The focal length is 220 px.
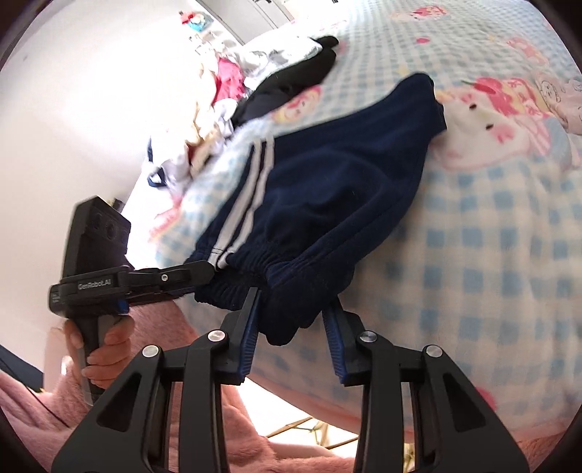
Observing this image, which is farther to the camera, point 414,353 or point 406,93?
point 406,93

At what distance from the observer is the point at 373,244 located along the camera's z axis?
4.88 inches

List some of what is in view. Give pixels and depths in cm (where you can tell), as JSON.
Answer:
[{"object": "waistband", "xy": [276, 287]}, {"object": "trousers", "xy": [327, 189], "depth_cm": 16.1}, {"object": "pink fleece", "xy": [66, 411]}, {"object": "black garment", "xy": [291, 87], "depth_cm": 36.5}]

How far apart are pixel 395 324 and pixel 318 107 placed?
31.6 centimetres

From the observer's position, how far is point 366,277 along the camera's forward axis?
0.500ft

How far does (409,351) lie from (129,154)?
2.070 meters

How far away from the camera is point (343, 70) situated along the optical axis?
1.079 feet

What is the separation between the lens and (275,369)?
16.2cm

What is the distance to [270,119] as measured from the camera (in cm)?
37.9

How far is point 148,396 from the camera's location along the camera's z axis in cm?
4.3

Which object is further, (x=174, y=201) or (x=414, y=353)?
(x=174, y=201)

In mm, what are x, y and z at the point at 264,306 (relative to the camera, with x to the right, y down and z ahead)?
(-13, 35, 110)

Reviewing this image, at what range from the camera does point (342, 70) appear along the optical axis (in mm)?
332

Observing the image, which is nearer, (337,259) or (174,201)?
(337,259)

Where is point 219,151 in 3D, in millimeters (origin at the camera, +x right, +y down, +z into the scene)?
(-153, -186, 444)

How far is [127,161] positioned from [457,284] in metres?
2.102

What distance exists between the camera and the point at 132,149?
1417 millimetres

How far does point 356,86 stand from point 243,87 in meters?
0.276
